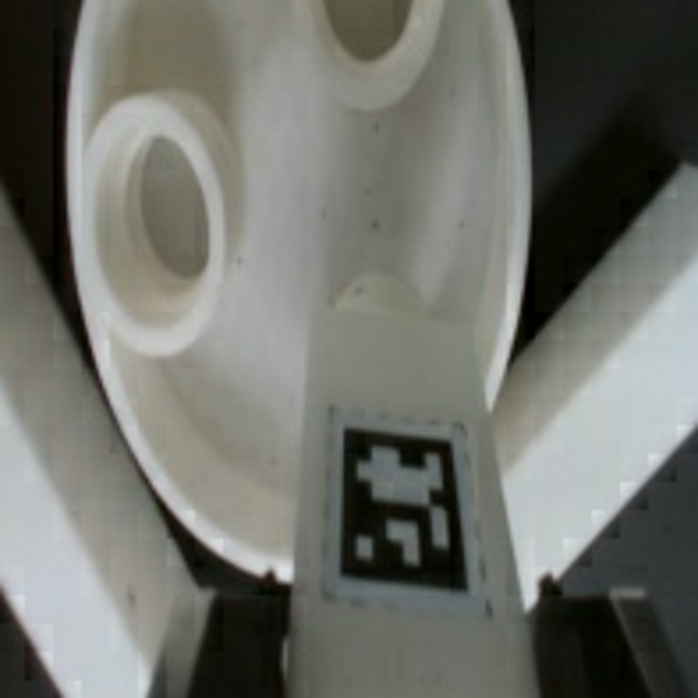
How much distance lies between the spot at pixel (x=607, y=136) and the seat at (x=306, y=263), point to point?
8.3 centimeters
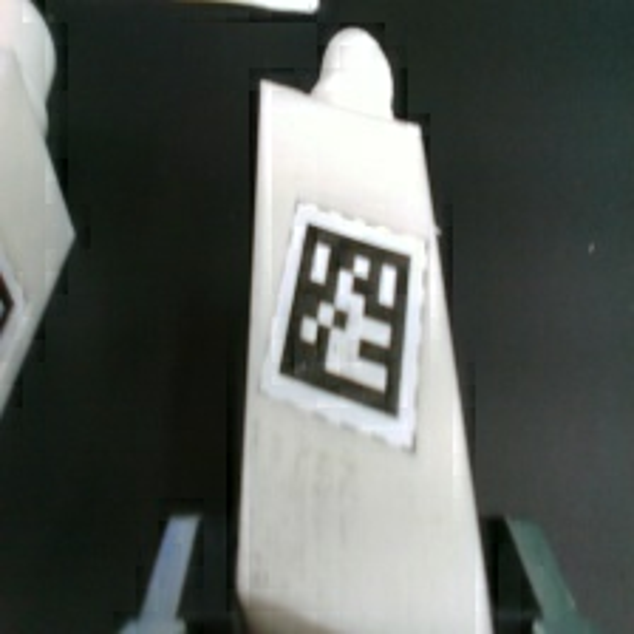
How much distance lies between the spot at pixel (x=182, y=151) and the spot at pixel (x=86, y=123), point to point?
3.5 centimeters
